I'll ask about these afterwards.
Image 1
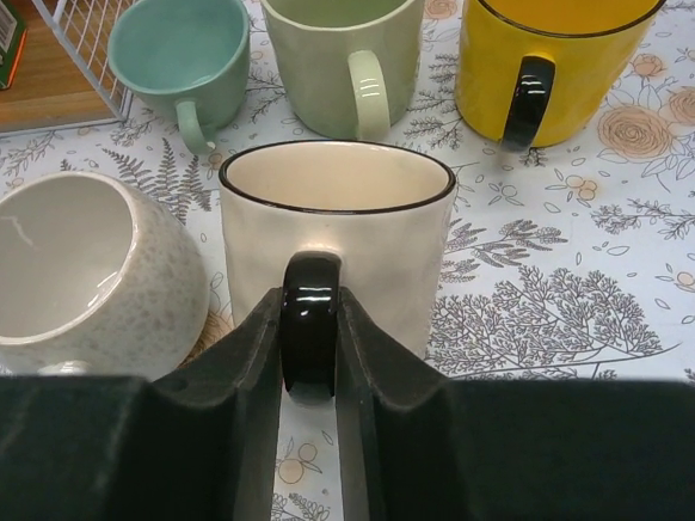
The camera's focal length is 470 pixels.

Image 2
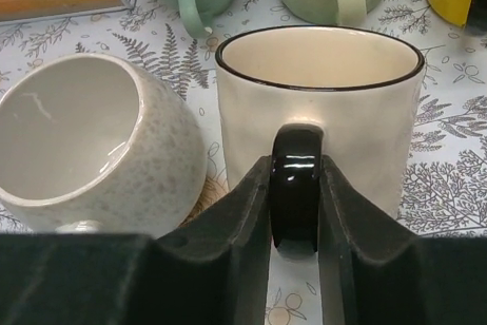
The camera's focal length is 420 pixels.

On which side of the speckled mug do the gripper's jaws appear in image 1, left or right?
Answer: right
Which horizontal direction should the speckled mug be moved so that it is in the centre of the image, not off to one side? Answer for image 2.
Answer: right
